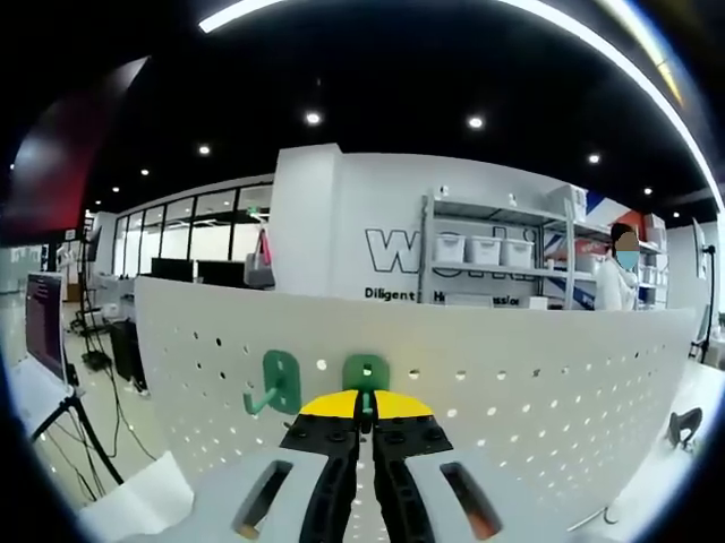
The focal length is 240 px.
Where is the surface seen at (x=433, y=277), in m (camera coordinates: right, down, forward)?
(0.705, -0.025, 2.458)

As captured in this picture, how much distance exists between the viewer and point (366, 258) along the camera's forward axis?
2.545 metres

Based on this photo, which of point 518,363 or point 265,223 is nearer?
point 518,363

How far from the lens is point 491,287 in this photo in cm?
236.6

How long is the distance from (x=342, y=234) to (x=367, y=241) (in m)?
0.285

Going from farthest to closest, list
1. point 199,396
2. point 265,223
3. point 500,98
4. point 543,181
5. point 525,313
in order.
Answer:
point 265,223, point 543,181, point 500,98, point 199,396, point 525,313

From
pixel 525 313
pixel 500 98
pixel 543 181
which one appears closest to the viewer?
pixel 525 313

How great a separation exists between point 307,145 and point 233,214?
1746 mm

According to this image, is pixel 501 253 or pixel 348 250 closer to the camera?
pixel 501 253

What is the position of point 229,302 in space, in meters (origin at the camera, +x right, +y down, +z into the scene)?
(-0.087, 0.014, 0.134)

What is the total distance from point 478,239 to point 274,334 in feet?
6.645

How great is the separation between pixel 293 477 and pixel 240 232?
3.787 m

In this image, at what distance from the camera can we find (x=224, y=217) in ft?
10.804

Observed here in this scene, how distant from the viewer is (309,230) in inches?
93.18

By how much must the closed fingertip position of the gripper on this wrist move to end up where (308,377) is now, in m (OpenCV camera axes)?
(-0.045, 0.001, 0.000)

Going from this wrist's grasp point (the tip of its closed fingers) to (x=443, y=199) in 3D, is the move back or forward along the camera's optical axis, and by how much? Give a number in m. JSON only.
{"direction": "forward", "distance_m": 1.732}

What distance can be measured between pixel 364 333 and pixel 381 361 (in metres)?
0.017

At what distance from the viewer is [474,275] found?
2.396 metres

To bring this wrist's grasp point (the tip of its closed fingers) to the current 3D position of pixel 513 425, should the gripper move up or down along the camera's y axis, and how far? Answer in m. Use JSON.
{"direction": "down", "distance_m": 0.038}

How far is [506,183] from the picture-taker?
2337 mm

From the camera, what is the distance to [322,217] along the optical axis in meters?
2.348

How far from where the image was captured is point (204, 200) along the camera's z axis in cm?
336.7

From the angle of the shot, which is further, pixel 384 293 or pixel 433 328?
pixel 384 293

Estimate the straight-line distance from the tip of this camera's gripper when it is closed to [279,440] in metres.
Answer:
0.094

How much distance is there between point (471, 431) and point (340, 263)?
2.507 metres

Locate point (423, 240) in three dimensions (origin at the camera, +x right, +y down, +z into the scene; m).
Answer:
(0.601, -0.421, 2.465)

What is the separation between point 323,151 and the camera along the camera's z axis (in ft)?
7.675
